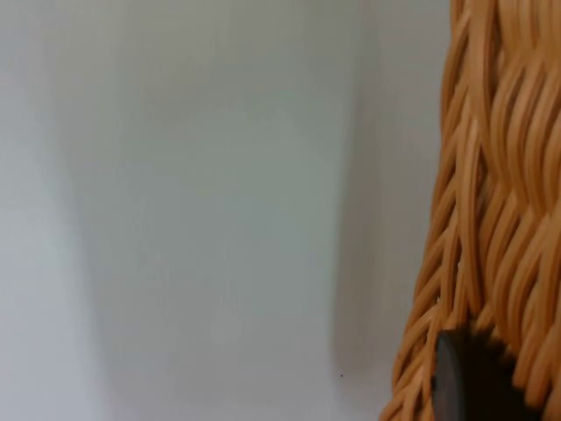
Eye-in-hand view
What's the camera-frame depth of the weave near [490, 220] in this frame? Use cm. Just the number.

12.5

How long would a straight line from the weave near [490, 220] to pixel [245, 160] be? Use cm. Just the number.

11.2

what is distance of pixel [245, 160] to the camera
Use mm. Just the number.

215

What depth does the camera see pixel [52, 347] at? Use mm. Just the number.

207

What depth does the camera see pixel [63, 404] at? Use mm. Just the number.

217

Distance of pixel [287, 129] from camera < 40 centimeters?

yes

